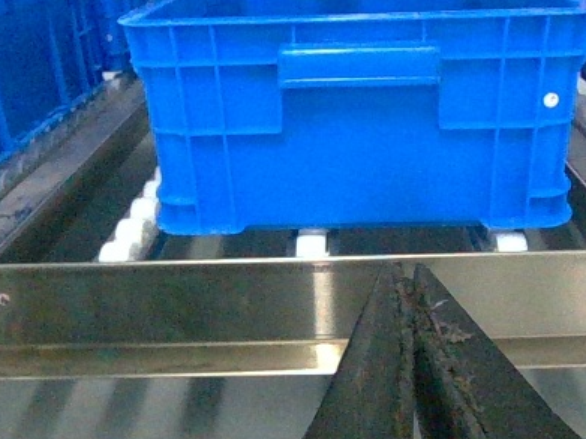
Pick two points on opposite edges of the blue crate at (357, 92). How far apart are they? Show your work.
Actual size ≈ 29.1 cm
Edges: (147, 97), (574, 87)
Size in pixels = √((574 − 147)² + (97 − 87)²) = 427 px
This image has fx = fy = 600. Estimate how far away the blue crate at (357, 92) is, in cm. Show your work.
Distance = focal length × actual size ÷ size in pixels = 600 × 29.1 ÷ 427 = 40.9 cm
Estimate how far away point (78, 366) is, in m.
0.413
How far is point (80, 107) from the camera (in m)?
0.774
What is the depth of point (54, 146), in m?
0.680
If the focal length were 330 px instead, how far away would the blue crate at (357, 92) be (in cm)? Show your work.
Distance = focal length × actual size ÷ size in pixels = 330 × 29.1 ÷ 427 = 22.5 cm
